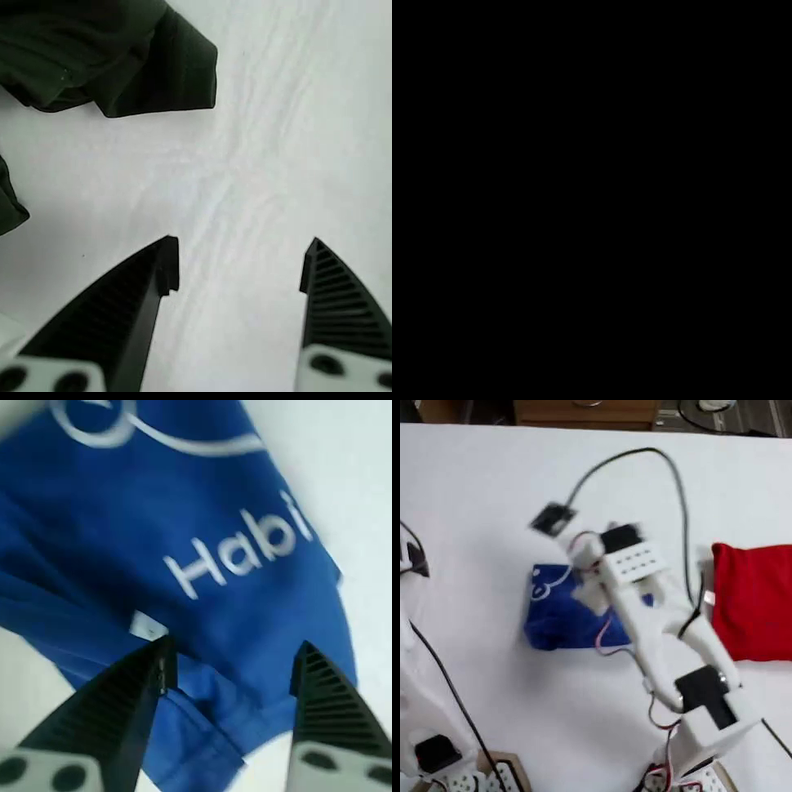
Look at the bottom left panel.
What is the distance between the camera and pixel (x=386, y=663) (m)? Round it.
0.19 m
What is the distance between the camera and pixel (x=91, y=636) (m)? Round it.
0.16 m
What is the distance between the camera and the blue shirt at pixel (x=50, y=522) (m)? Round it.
0.15 m
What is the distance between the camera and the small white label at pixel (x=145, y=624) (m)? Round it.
0.17 m
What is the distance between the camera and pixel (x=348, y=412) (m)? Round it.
0.15 m
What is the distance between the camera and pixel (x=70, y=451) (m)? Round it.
0.15 m
